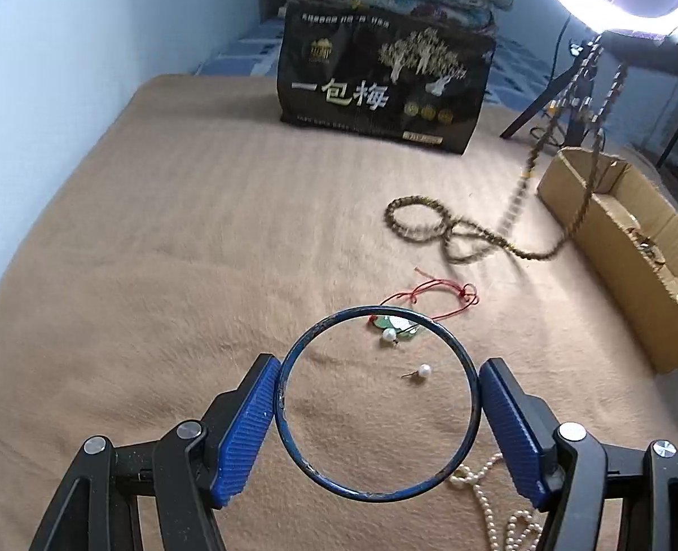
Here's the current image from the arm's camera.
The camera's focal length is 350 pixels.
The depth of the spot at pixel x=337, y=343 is 22.4cm.
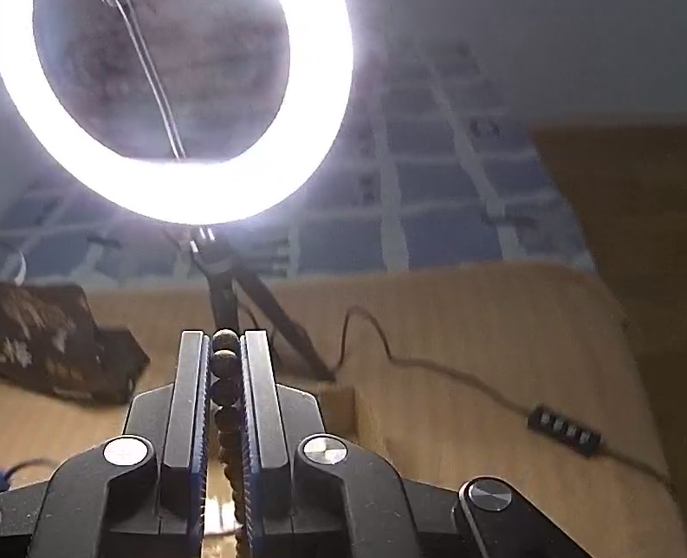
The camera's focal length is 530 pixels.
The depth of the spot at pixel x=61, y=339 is 45.8cm.
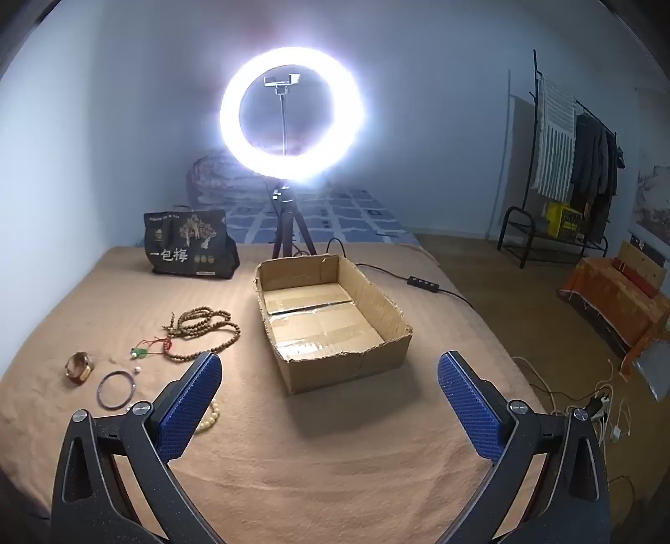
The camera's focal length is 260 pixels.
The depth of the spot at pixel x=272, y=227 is 87.9cm.
